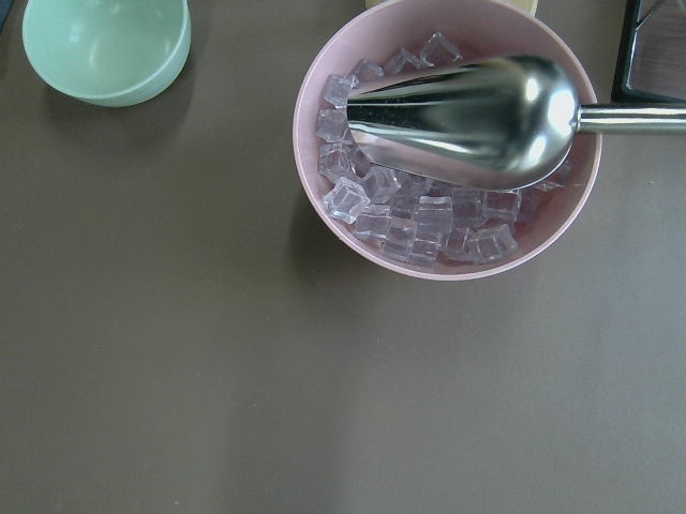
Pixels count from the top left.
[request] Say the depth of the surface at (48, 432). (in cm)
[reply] 40.2 cm
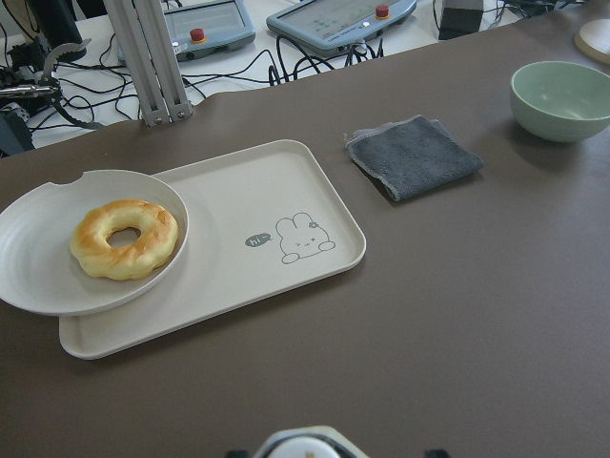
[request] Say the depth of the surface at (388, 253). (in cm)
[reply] 46.3 cm
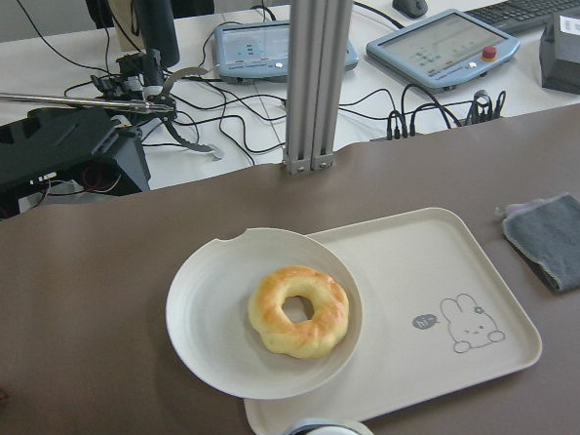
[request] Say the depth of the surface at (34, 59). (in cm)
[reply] 101.6 cm
